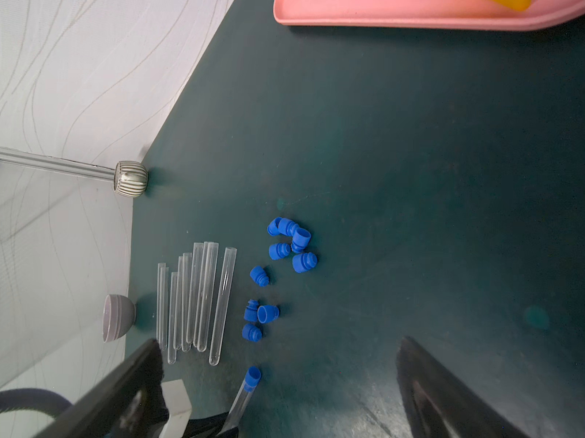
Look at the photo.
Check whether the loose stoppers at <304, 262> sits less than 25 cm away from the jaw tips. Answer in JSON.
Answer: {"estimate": true}
